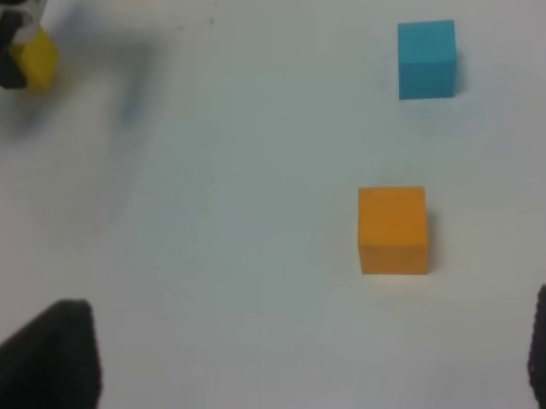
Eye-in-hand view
Input: how wide the orange cube at (392, 218) is, in cm? Format: JSON
Output: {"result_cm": 3.9}
Input: Which has the larger distance to the camera, the small matte yellow cube at (36, 56) or the orange cube at (392, 218)? Format: JSON
Output: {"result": "small matte yellow cube"}
